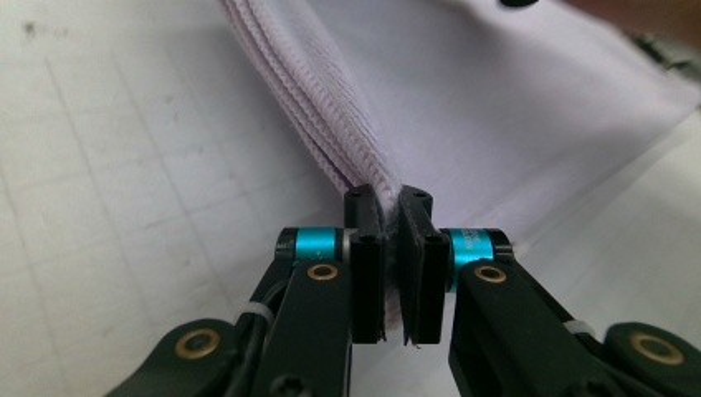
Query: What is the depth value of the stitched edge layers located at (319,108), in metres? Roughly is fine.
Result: 0.11 metres
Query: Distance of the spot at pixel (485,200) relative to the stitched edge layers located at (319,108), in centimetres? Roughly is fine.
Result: 10 centimetres
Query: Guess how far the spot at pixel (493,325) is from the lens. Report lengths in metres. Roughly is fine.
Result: 0.06 metres
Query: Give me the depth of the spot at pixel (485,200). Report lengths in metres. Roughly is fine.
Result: 0.17 metres
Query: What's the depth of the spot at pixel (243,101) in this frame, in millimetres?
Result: 147 millimetres
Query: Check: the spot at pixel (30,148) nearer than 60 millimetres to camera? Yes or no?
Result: no
